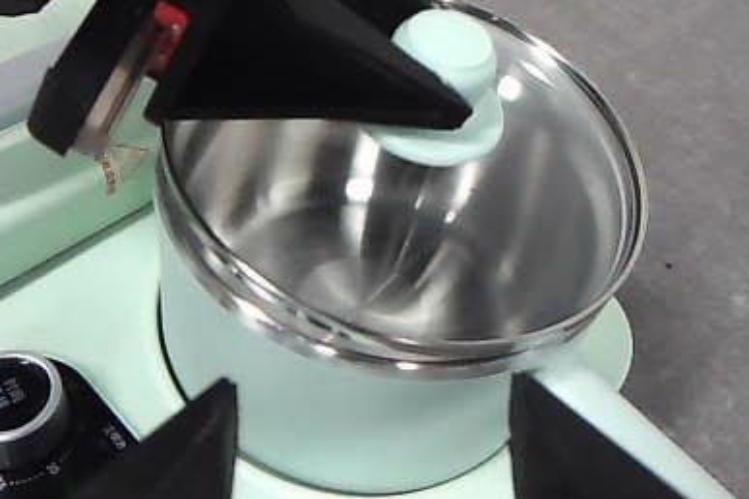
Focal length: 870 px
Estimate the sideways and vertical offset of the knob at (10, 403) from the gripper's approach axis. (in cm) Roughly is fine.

left 11, then down 9

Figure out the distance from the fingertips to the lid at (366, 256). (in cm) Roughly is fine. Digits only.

20

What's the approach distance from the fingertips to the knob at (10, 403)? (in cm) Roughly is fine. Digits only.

13

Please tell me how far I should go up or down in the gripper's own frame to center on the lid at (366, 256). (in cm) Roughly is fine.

down 7

